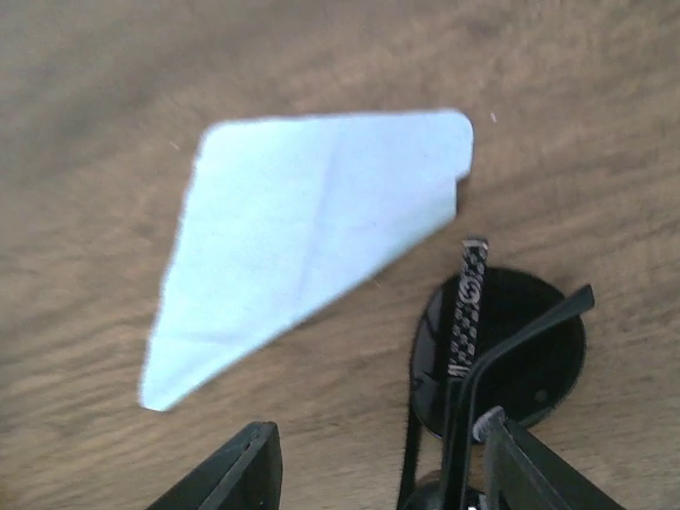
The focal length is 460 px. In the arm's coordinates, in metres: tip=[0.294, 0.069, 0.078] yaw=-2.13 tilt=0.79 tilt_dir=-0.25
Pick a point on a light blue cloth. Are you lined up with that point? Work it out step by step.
Light blue cloth: pixel (301, 205)
Spot straight below the gripper: (438, 441)
Error right in the image ≈ -0.057 m
Error up in the image ≈ 0.097 m
Image right, in the arm's axes = (cos(yaw), sin(yaw)) = (cos(-2.13), sin(-2.13)) = (-0.531, -0.848)
Image up, in the arm's axes = (-sin(yaw), cos(yaw)) = (0.848, -0.531)
Move = error right * image right + error up * image up = -0.057 * (-0.531, -0.848) + 0.097 * (0.848, -0.531) = (0.113, -0.003) m
Goal = tip + move = (0.294, 0.069) + (0.113, -0.003) = (0.407, 0.066) m
Distance to move = sqrt(0.113^2 + (-0.003)^2) = 0.113 m
Lined up (within 0.02 m)? 0.113 >= 0.02, so no
